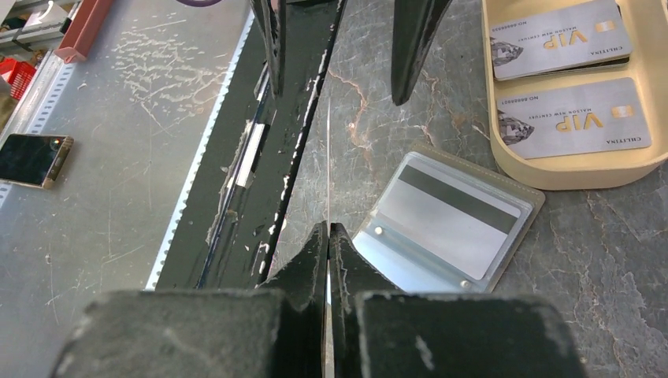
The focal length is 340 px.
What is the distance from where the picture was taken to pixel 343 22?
0.364 m

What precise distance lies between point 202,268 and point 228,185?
83 mm

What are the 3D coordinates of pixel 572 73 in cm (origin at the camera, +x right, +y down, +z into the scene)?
(17.8, -8.6, 25.0)

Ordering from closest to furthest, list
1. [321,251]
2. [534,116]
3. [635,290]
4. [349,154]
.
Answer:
[321,251], [635,290], [534,116], [349,154]

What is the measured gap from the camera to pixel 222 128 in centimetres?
37.1

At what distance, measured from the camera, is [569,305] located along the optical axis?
0.681ft

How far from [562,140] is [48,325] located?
52.1 centimetres

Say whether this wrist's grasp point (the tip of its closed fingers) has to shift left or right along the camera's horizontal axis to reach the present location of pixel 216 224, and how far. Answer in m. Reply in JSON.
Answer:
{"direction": "left", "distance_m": 0.110}

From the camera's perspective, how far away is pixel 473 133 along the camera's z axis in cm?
26.8

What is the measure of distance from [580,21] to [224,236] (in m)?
0.344

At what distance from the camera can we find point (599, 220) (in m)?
0.217

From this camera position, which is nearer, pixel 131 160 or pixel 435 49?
pixel 435 49

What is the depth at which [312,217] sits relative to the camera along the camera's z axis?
296mm

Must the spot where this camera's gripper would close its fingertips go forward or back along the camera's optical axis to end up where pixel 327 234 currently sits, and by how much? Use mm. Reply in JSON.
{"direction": "back", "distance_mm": 24}

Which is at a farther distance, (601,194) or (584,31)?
(584,31)

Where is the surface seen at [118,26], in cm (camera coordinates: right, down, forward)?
(-34.5, -26.4, 54.4)

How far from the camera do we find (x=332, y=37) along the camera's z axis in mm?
362

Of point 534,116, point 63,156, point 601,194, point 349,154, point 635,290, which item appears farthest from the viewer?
point 63,156

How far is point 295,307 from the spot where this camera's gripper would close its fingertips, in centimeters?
10.9

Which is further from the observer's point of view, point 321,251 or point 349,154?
point 349,154

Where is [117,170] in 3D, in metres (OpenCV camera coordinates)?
(-0.264, -0.024, 0.416)

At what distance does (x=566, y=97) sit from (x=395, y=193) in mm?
141

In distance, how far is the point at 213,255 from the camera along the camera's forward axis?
32.1cm

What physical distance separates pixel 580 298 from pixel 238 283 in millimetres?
254

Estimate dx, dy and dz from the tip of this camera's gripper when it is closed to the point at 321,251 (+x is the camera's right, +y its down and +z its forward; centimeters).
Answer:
(-0.2, 0.2, -4.4)

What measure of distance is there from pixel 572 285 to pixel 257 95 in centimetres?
32.1

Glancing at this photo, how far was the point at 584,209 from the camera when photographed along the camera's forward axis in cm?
22.2
